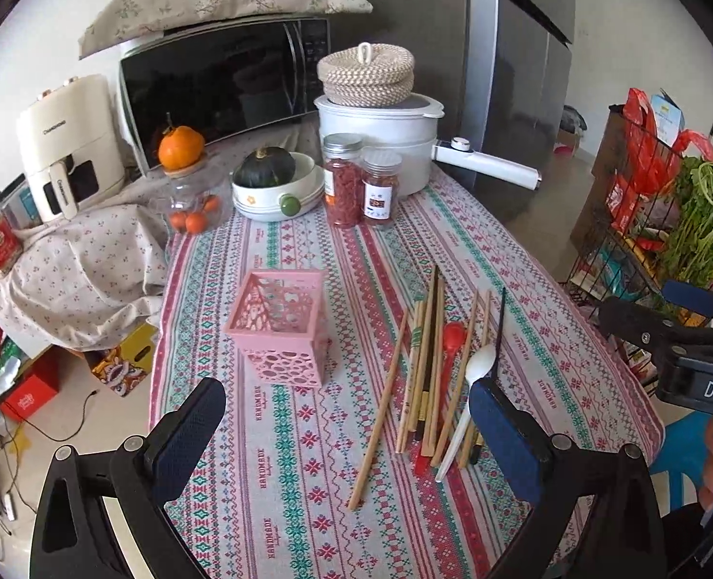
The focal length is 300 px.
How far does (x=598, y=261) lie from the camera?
1.468ft

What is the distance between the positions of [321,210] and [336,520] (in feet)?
1.554

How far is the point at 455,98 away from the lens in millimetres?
555

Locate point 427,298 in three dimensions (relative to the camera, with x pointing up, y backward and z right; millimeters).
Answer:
(-11, -379, 93)

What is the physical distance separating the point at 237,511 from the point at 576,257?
1.324m

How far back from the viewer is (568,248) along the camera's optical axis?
3.323 feet

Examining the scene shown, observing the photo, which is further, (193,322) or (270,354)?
(193,322)

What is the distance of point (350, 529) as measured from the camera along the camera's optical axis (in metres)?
0.193

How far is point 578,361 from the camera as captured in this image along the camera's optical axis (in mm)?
291

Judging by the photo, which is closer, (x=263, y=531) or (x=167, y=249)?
(x=263, y=531)

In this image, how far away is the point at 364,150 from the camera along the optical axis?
0.425 meters

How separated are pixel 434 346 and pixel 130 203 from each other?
61.7cm

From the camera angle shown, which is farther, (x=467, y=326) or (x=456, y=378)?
(x=467, y=326)

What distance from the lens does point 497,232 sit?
0.483 meters

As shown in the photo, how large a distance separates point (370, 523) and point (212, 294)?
347mm

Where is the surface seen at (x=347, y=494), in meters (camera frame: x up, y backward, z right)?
(-0.183, -0.217, -0.007)

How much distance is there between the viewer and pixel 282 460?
0.783 feet

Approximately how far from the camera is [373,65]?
1.211ft

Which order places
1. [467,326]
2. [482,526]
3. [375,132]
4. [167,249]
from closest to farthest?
1. [482,526]
2. [467,326]
3. [375,132]
4. [167,249]

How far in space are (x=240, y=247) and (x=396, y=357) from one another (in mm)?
305

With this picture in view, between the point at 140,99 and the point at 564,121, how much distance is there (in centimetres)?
282.8

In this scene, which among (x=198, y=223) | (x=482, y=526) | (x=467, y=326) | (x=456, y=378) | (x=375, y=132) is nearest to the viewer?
(x=482, y=526)

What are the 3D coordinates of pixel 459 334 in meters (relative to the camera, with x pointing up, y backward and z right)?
(-0.053, -0.331, 0.122)
